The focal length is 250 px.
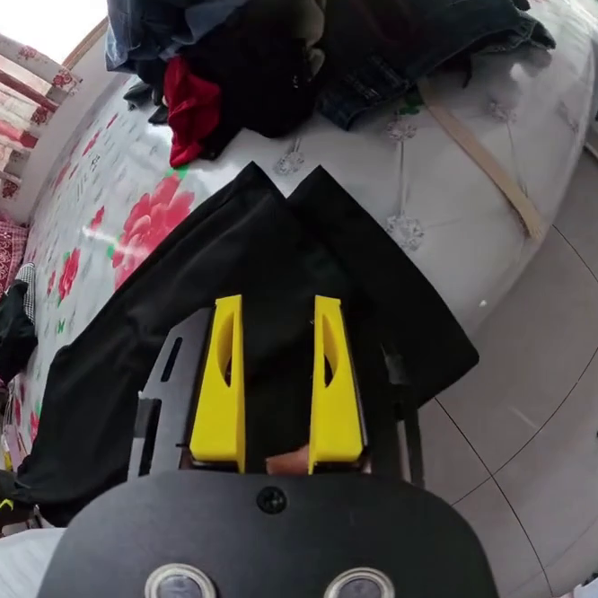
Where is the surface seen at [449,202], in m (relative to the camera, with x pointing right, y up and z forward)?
(0.141, 0.087, 0.204)

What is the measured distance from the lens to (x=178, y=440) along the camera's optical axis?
0.186 ft

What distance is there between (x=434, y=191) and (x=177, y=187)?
35.9 cm

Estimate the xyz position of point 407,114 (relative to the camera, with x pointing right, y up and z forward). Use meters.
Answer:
(0.133, 0.211, 0.236)

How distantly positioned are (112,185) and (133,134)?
0.192 metres

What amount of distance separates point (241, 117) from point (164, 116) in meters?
0.311

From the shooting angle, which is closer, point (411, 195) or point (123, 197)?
point (411, 195)

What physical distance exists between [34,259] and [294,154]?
127.9cm

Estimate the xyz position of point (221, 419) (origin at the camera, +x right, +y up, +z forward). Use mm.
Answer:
(-21, -34, 64)

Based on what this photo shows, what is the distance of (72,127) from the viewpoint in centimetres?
92.1

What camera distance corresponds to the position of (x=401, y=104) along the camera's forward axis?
0.241m

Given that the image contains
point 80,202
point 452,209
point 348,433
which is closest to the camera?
point 348,433

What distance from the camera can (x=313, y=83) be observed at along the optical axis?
9.34 inches

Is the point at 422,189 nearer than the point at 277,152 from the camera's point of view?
Yes

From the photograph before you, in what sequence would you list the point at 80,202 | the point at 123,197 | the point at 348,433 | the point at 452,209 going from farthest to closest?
the point at 80,202 → the point at 123,197 → the point at 452,209 → the point at 348,433

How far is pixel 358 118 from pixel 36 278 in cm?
118.5

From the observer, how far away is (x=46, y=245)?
0.666 m

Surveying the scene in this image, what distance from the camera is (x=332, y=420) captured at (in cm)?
6.8

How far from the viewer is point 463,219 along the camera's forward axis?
197mm

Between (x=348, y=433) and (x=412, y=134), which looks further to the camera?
(x=412, y=134)

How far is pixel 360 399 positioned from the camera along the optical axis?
7.4 centimetres

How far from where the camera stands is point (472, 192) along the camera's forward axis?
197 mm

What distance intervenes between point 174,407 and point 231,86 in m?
0.386
